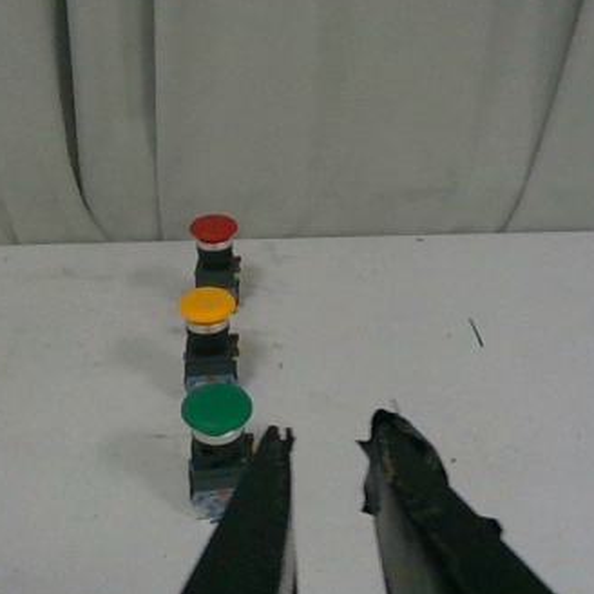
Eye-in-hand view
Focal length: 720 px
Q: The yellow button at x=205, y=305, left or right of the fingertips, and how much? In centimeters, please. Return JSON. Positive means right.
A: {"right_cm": -3.2}
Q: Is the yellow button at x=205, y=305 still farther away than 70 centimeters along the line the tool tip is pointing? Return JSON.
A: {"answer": false}
